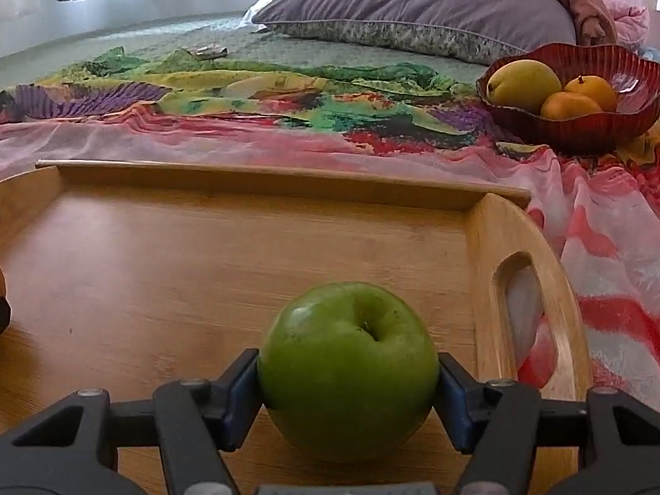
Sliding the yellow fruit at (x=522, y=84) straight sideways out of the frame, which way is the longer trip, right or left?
left
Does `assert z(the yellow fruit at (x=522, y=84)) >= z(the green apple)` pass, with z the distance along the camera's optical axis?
yes
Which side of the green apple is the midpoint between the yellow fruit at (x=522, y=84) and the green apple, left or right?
right
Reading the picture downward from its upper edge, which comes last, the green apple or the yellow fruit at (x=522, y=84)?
the green apple
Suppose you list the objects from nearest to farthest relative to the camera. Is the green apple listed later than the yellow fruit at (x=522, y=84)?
no
